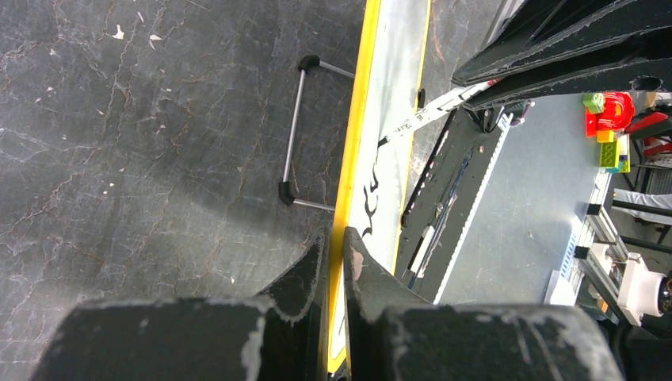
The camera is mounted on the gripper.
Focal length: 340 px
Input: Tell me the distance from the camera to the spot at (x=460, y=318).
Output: 1.3 in.
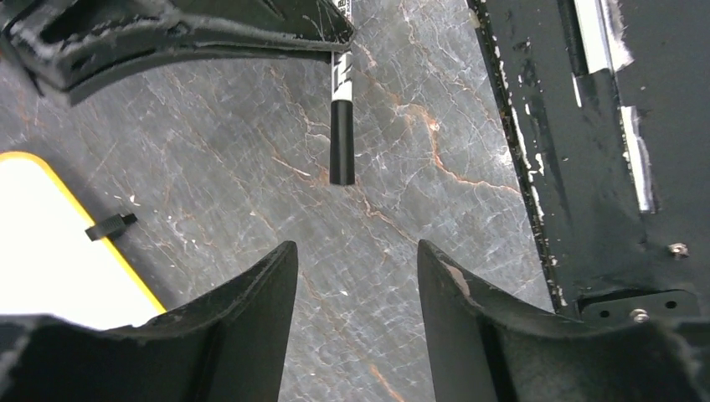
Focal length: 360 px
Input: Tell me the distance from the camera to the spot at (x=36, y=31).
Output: 3.8 in.
